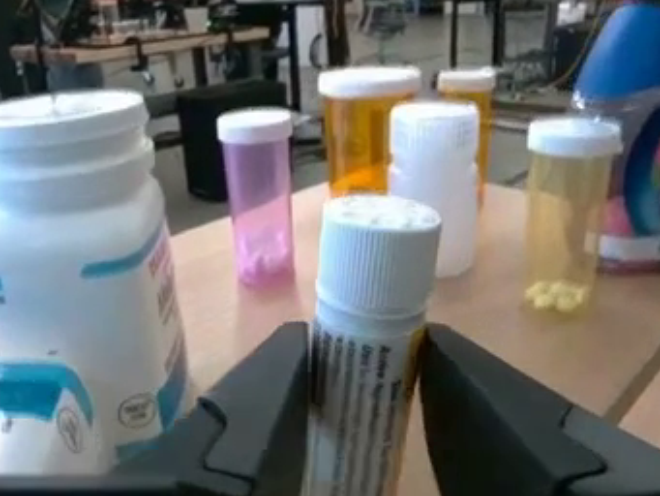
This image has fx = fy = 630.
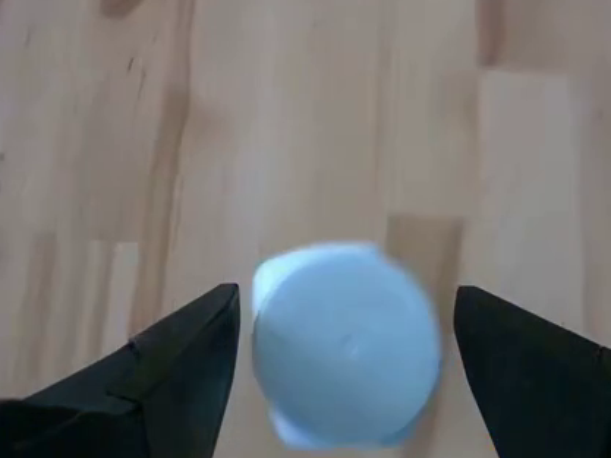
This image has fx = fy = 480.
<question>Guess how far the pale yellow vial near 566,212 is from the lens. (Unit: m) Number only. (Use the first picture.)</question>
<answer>0.197</answer>
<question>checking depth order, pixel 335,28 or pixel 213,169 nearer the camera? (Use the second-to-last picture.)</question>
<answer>pixel 213,169</answer>
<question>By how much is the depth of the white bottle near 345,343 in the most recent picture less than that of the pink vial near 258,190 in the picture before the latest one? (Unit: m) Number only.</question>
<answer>0.131</answer>
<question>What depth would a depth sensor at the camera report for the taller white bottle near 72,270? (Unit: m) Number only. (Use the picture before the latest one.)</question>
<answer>0.128</answer>
